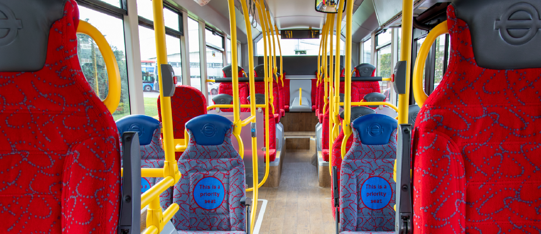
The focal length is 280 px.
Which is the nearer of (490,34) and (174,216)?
(490,34)

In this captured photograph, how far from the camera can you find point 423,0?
93.5 inches

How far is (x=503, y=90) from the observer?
2.45 ft

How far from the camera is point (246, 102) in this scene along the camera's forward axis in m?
4.84

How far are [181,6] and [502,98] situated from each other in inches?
182

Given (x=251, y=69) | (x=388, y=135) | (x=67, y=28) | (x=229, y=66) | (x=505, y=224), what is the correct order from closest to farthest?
(x=67, y=28)
(x=505, y=224)
(x=388, y=135)
(x=251, y=69)
(x=229, y=66)

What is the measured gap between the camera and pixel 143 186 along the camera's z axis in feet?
6.83

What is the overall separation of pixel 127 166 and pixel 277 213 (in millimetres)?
2321

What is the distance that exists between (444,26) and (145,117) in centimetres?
183

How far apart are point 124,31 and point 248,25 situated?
1.85m

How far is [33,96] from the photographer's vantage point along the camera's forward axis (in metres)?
0.68

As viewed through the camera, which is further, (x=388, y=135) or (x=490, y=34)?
(x=388, y=135)

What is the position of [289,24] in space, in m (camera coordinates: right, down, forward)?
(0.52, -2.59, 7.72)

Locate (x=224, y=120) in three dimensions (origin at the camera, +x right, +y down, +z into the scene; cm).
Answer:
(-29, 2, 175)

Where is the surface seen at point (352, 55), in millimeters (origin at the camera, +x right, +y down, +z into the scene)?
(2785, -2084, 9344)

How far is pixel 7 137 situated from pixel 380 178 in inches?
70.4

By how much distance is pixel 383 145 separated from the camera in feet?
5.80

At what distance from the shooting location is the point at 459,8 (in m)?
0.72

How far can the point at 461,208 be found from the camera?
76 cm

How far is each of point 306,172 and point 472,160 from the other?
3.33 metres

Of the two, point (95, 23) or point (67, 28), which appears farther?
point (95, 23)

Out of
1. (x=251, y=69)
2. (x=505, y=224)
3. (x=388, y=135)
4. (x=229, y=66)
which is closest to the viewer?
(x=505, y=224)

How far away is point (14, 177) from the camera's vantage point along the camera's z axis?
2.35 ft
